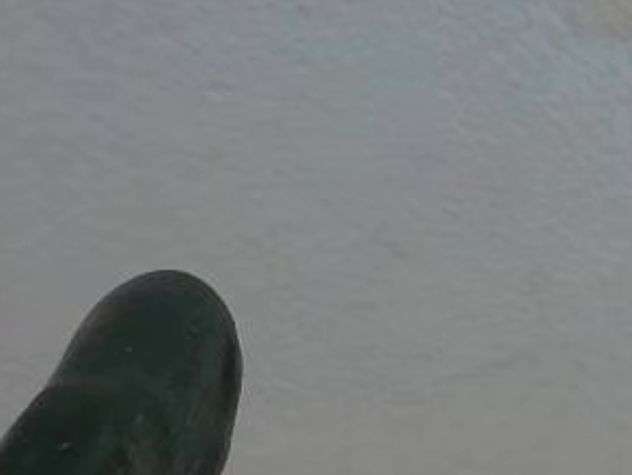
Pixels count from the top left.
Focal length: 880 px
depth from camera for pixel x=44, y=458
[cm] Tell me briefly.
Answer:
Pixel x=44, y=458 is at a depth of 6.8 centimetres.
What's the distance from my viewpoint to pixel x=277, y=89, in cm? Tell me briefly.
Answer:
In camera coordinates, pixel x=277, y=89 has a depth of 28.1 centimetres.
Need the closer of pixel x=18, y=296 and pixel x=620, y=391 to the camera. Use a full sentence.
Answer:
In this photo, of pixel x=18, y=296 and pixel x=620, y=391, the one closer to the camera is pixel x=18, y=296.
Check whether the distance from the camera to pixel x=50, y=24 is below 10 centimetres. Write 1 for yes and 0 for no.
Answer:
0
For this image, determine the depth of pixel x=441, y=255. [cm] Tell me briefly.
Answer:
Pixel x=441, y=255 appears at a camera distance of 32.5 centimetres.
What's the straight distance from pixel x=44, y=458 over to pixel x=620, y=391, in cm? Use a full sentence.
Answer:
Measured point to point, pixel x=44, y=458 and pixel x=620, y=391 are 35.4 centimetres apart.
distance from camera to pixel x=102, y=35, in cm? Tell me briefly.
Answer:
Looking through the camera, pixel x=102, y=35 is about 26.6 centimetres away.
